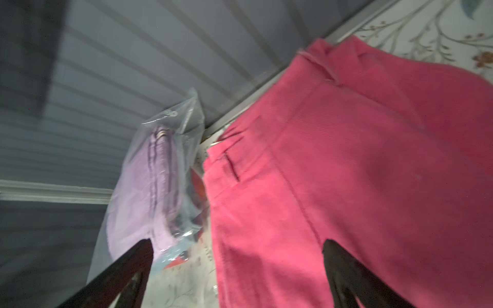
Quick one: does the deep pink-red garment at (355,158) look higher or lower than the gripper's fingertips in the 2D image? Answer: The deep pink-red garment at (355,158) is higher in the 2D image.
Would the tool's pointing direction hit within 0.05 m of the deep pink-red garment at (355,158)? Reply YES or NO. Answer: NO
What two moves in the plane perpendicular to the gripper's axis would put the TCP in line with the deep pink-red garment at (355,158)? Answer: Aligning the claw with the deep pink-red garment at (355,158) in the gripper's own frame takes 92 mm to the right and 21 mm up.
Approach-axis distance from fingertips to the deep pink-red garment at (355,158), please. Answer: Along the tool axis, the deep pink-red garment at (355,158) sits beyond the tool tip by 60 mm.
